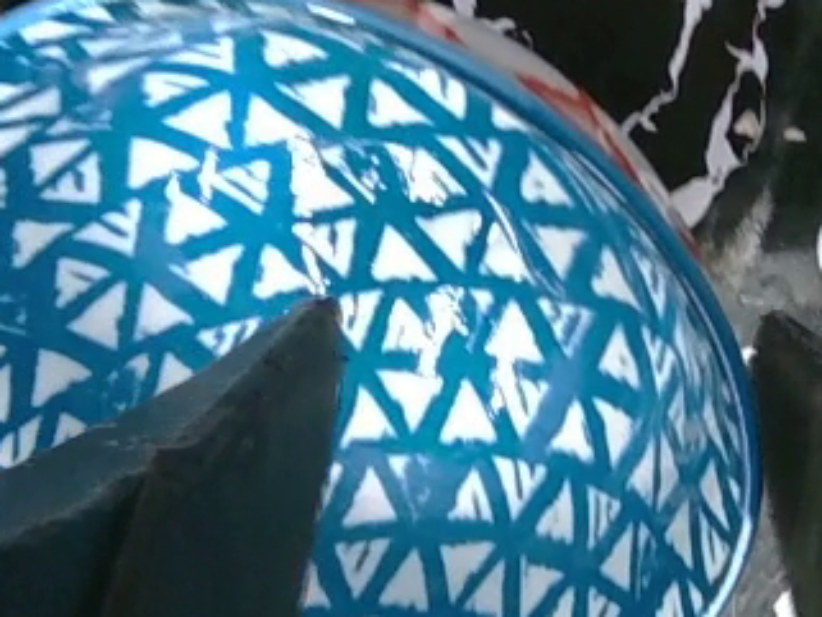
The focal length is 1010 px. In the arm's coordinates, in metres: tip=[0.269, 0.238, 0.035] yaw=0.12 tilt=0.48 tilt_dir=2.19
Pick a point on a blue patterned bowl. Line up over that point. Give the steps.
Blue patterned bowl: pixel (147, 165)
Spot straight below the gripper: (551, 300)
Error right in the image ≈ -0.060 m
Error up in the image ≈ 0.022 m
Image right, in the arm's axes = (cos(yaw), sin(yaw)) = (cos(0.12), sin(0.12)) = (0.993, 0.120)
Image up, in the arm's axes = (-sin(yaw), cos(yaw)) = (-0.120, 0.993)
Move = error right × image right + error up × image up = -0.060 × (0.993, 0.120) + 0.022 × (-0.120, 0.993) = (-0.062, 0.015) m
New position = tip + move = (0.269, 0.238) + (-0.062, 0.015) = (0.207, 0.253) m
Distance to move = √((-0.062)² + 0.015²) = 0.064 m
Lined up before the move (within 0.02 m)? 0.064 ≥ 0.02, so no
